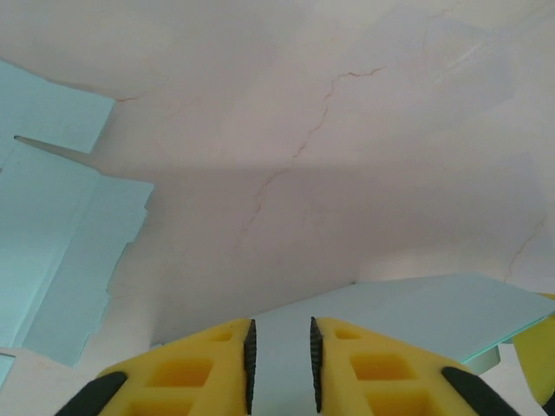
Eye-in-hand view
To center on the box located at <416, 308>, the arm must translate right.
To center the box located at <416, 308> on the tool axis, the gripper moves 6.1 cm right and 3.7 cm down.
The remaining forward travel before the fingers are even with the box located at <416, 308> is 5.1 cm.
